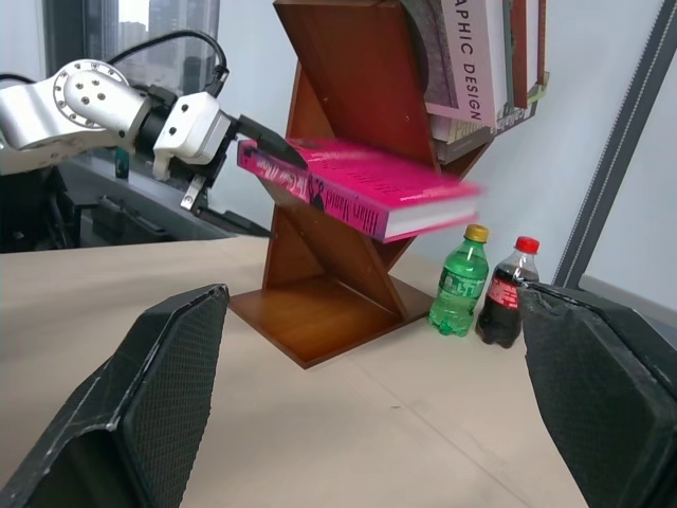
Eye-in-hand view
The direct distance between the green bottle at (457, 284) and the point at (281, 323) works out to 239 mm.
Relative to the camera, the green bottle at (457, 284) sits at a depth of 559 mm.
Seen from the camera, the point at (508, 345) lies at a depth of 567 mm.
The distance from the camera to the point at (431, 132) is 478 mm.
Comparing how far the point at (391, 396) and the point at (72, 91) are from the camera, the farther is the point at (391, 396).
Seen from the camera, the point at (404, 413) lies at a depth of 421 mm.
